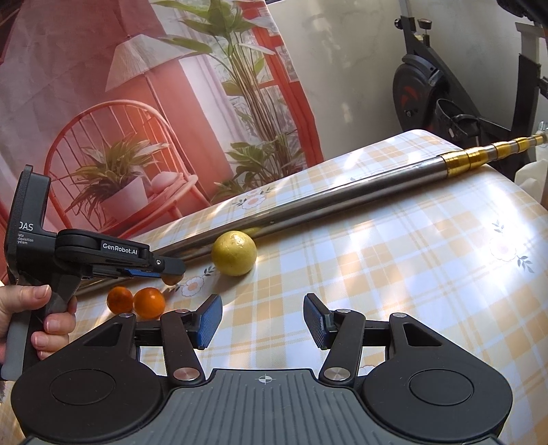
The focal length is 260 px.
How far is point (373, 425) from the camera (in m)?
0.038
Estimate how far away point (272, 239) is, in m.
0.295
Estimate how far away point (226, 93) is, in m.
0.690
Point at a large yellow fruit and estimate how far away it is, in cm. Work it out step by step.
Position in the image: (233, 251)
Endpoints: (228, 275), (239, 231)
Size in pixels = √((239 - 228)² + (275 - 231)²) = 45 px
Actual size ≈ 4.6 cm
Depth = focal length · actual size / size in pixels = 260 · 4.6 / 45 = 26.6 cm
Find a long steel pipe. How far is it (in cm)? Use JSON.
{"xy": [347, 196], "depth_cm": 26.6}
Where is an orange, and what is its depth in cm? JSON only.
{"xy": [149, 303], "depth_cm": 25.6}
